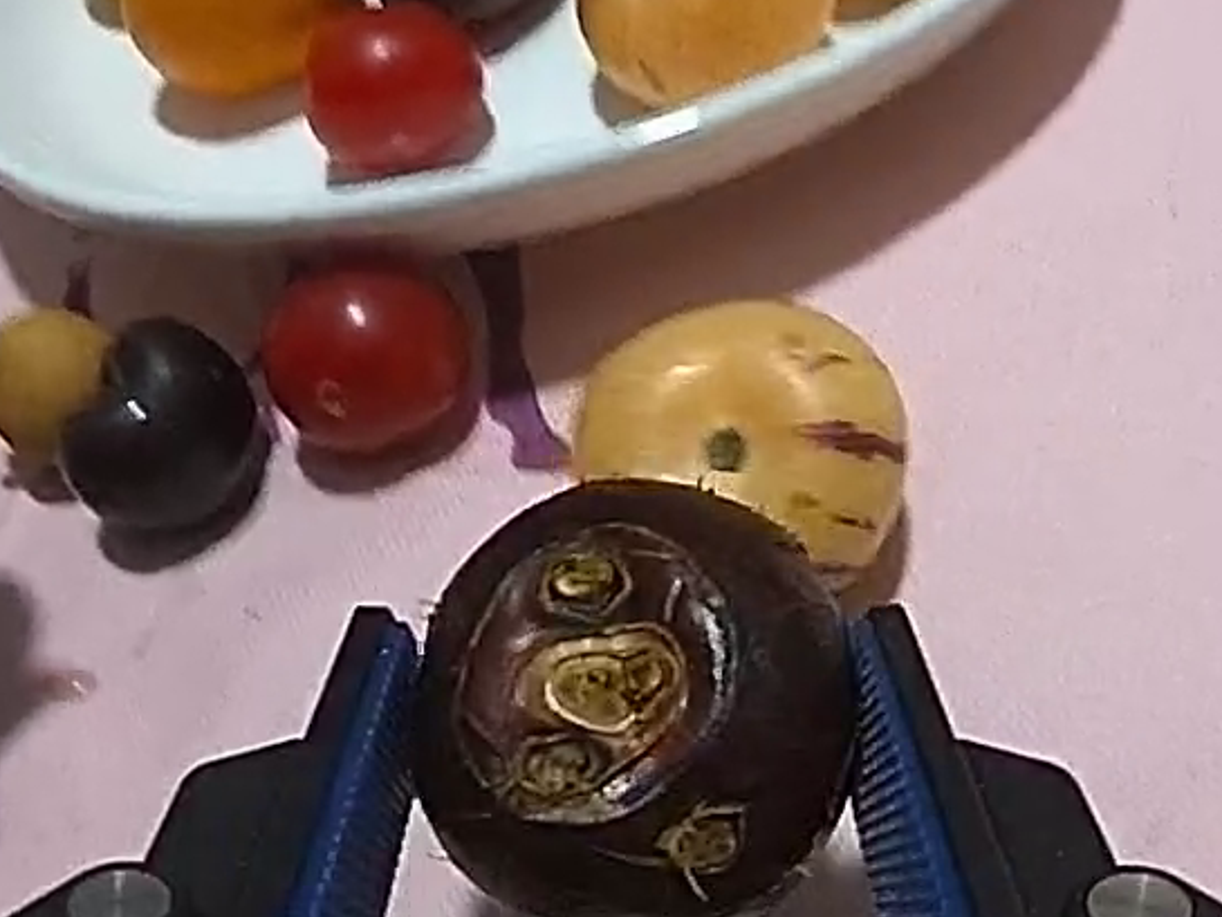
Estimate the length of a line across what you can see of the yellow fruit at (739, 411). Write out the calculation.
Real span: about 3.9 cm
Edges: (609, 355), (905, 483)
Span in the image = sqrt((905 - 609)^2 + (483 - 355)^2) = 322 px
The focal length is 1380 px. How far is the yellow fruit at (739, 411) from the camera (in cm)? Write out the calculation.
Distance = focal length * real span / span in the image = 1380 * 3.9 / 322 = 16.7 cm
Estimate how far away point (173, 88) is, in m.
0.27
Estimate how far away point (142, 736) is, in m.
0.18
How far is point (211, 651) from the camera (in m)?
0.19
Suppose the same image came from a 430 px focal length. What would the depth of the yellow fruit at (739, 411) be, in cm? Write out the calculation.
Distance = focal length * real span / span in the image = 430 * 3.9 / 322 = 5.2 cm
